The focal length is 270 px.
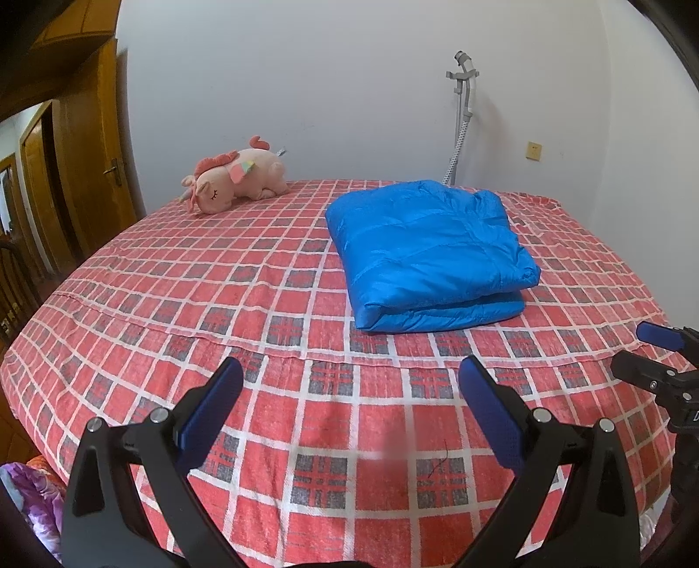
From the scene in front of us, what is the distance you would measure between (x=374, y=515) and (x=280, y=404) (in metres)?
0.13

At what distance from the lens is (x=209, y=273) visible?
1.294ft

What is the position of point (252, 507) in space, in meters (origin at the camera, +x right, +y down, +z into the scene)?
(-0.074, 0.166, 0.141)

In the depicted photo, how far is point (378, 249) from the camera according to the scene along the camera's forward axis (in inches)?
11.85

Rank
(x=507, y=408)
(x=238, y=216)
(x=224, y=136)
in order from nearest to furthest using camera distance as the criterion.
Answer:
(x=507, y=408), (x=238, y=216), (x=224, y=136)

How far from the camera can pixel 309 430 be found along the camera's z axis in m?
0.20

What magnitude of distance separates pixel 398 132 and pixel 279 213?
2.641 feet

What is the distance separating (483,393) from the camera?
86 mm

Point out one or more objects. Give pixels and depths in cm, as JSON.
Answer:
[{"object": "red-checked bed", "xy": [175, 306], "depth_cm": 32.6}]

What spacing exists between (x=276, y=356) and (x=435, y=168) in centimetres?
118.4

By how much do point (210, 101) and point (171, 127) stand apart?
310 mm

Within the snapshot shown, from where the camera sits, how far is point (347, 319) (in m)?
0.31

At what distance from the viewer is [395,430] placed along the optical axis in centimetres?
20.1

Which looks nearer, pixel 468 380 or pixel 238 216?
pixel 468 380

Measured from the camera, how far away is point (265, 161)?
2.187 feet

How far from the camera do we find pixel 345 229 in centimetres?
36.8

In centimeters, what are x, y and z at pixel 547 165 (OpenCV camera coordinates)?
(103.5, -64.1, 102.4)

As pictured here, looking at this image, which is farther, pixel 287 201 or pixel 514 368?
pixel 287 201
